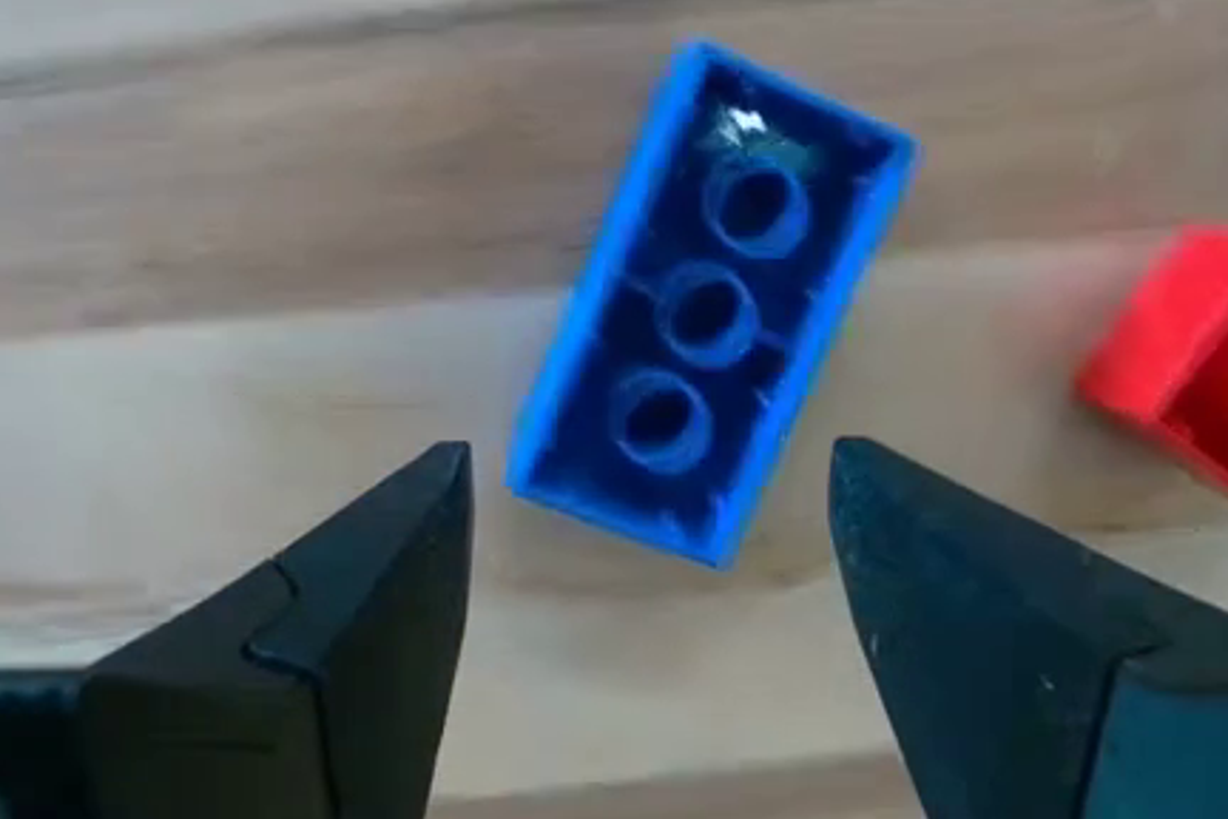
### I'm wondering whether the long blue block @ (x=768, y=174) is less wide than 1.9 centimeters.
no

### Check the length of the long blue block @ (x=768, y=174). Use cm.
6.5 centimeters

### Depth reading at the long blue block @ (x=768, y=174) in cm?
12.4 centimeters

